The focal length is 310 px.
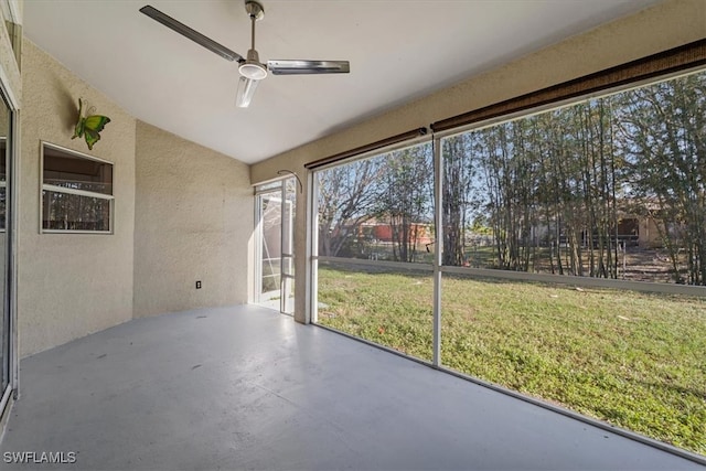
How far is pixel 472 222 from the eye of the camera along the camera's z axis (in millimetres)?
2840

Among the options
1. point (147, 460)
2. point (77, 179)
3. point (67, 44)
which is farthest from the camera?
point (77, 179)

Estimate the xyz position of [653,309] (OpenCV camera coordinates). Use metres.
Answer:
(2.16, 0.53, 2.26)

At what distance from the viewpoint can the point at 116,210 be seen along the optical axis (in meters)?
4.12

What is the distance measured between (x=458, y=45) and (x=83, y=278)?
4.52 m

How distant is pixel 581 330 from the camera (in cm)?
272

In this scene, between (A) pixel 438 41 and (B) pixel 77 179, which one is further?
(B) pixel 77 179

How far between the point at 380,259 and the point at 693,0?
2877 mm

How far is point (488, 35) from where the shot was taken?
6.82ft

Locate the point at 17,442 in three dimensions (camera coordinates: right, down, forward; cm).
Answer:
(-192, 119, 179)

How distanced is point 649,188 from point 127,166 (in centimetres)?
553

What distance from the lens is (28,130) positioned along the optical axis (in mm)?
3066

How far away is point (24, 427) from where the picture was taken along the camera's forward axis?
6.34ft

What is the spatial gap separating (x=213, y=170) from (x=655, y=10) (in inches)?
210

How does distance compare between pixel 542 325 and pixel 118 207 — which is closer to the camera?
pixel 542 325

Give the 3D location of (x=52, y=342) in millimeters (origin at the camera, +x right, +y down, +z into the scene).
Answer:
(-3148, 1121, 3287)

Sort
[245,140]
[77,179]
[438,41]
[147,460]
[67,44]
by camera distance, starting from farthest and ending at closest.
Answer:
[245,140] > [77,179] > [67,44] > [438,41] > [147,460]

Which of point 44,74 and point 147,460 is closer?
point 147,460

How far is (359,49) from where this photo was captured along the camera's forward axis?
2.35m

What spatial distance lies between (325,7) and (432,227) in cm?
199

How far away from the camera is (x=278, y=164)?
494 cm

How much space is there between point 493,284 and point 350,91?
7.60 feet

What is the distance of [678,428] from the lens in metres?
2.13
